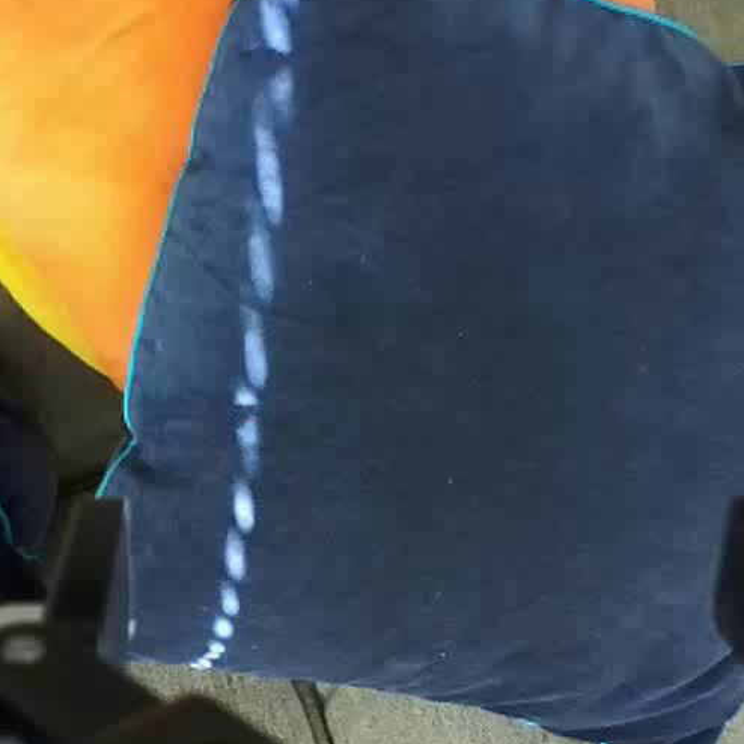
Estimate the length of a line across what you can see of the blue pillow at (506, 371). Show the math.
Physical size ≈ 33.7 cm
Edge pixels: (403, 692), (623, 9)
Apparent size = √((623 − 403)² + (692 − 9)²) = 718 px
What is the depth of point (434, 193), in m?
0.453
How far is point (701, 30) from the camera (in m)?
0.777
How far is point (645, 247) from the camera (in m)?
0.476
